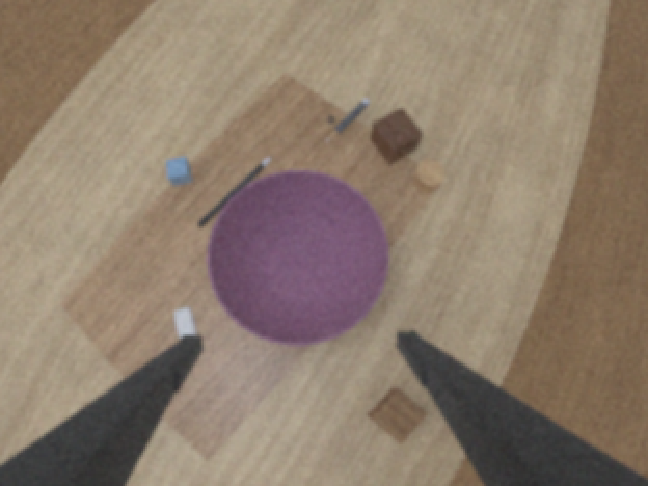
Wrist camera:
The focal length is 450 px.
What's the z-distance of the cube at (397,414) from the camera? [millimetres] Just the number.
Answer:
439
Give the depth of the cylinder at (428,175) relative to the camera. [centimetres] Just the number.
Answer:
53.1
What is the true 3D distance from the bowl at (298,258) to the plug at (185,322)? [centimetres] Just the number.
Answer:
15.0
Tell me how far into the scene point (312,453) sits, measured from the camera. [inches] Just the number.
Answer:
18.3
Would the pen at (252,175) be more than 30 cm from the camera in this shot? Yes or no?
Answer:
yes
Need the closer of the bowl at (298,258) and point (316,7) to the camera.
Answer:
bowl at (298,258)
